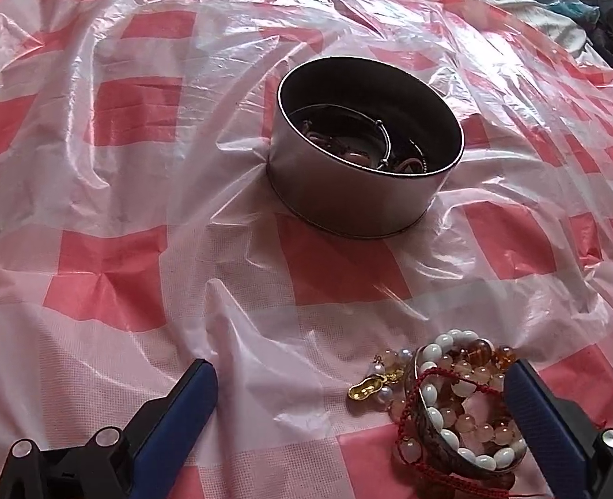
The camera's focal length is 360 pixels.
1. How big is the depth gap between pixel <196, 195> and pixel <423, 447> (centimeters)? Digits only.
5.7
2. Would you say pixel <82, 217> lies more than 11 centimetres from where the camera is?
yes
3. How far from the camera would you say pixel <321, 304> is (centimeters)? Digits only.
14.3
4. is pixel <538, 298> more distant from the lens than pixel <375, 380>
yes
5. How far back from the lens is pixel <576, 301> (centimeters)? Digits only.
17.2
